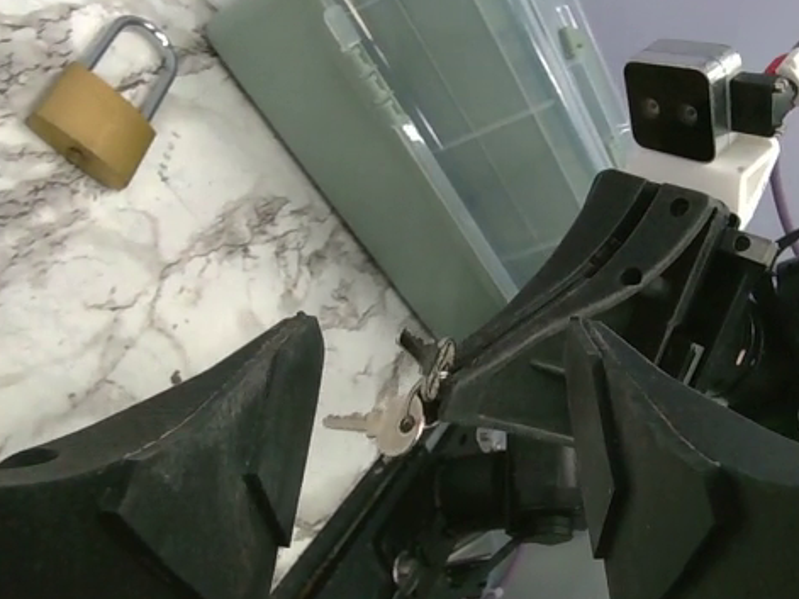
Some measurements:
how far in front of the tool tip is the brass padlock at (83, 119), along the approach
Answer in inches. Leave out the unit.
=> 8
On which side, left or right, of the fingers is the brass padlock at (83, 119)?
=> left
